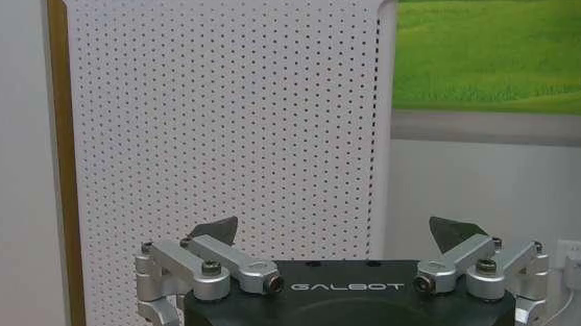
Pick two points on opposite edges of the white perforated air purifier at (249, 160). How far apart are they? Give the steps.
Real size ≈ 53.9 cm
Opposite edges: (76, 165), (387, 157)
Size in the image = √((387 - 76)² + (165 - 157)²) = 311 px
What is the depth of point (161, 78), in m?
0.67
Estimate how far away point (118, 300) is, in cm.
74.7
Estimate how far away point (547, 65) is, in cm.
104.7
